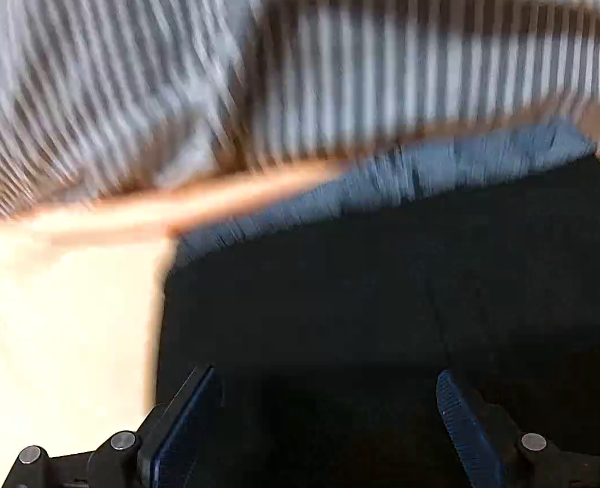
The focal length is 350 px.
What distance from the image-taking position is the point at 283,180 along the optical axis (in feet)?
0.95

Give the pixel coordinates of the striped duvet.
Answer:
[267,29]

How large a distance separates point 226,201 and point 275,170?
4.9 centimetres

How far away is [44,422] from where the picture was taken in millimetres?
214

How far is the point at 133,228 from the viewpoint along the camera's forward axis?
29.9 centimetres

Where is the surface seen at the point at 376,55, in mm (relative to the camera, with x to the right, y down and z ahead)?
(52, -136, 223)

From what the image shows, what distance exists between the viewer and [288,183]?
0.937ft

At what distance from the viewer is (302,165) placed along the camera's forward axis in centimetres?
29.7

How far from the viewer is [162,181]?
30.7 centimetres

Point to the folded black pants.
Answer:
[410,298]

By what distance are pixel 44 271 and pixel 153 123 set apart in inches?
7.48

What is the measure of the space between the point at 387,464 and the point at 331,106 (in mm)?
246

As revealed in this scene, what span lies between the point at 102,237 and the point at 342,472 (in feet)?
0.95

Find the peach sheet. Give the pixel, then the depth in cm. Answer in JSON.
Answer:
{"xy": [40, 332], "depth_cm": 26.0}

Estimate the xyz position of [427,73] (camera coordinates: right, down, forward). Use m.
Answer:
(0.091, -0.129, 0.229)

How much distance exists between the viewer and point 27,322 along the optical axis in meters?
0.27

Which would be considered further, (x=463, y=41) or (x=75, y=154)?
(x=75, y=154)

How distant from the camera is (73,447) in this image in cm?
20.3

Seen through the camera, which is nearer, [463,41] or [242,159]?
[463,41]

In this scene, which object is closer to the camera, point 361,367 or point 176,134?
point 361,367
